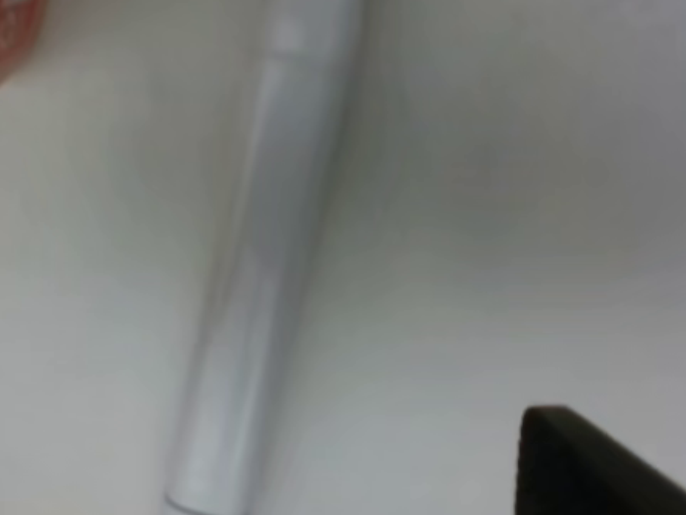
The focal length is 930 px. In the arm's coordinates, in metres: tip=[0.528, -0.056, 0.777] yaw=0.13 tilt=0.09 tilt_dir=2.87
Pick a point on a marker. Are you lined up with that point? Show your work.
Marker: pixel (282, 205)
Where the gripper would land: (261, 291)
Gap right in the picture ≈ 0.004 m
Gap up in the picture ≈ 0.017 m
Picture right, in the arm's axes = (cos(yaw), sin(yaw)) = (cos(0.13), sin(0.13)) = (0.992, 0.130)
Picture up, in the arm's axes = (-sin(yaw), cos(yaw)) = (-0.130, 0.992)
Move = gap right × picture right + gap up × picture up = 0.004 × (0.992, 0.130) + 0.017 × (-0.130, 0.992) = (0.002, 0.017) m
New position = tip + move = (0.528, -0.056) + (0.002, 0.017) = (0.530, -0.039) m
Length of the move = √(0.002² + 0.017²) = 0.017 m
Lined up (within 0.02 m)? 0.017 < 0.02, so yes
